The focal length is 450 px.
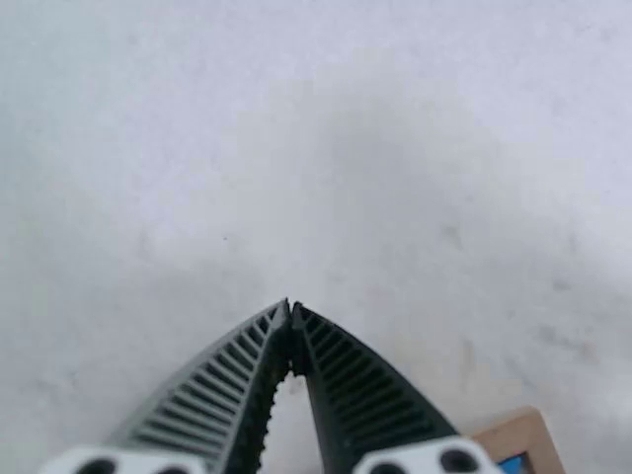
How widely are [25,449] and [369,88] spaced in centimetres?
16.0

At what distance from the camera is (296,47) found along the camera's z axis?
162mm

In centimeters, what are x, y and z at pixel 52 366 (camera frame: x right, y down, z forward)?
(-7.6, 4.1, 13.6)

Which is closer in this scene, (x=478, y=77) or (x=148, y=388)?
(x=148, y=388)

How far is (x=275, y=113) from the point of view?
0.157 m

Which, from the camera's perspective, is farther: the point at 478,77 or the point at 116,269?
the point at 478,77

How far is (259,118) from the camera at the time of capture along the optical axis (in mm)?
156

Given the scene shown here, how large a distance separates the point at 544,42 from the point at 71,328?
0.644 feet

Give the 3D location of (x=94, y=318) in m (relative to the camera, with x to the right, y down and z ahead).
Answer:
(-0.065, 0.027, 0.139)

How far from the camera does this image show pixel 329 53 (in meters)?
0.163

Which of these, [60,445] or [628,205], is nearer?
[60,445]

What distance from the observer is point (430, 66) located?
167 mm

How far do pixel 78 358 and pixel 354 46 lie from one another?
140mm

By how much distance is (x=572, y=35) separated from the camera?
17.5cm

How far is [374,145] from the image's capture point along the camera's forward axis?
0.159 meters

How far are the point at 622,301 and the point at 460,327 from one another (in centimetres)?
5.9

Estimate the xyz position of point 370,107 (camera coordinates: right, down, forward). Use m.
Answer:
(0.023, -0.045, 0.161)

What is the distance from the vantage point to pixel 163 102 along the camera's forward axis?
0.153 m

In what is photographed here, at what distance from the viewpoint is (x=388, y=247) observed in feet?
0.500

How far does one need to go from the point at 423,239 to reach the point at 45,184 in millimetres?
125

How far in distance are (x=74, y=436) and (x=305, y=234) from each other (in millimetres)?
92
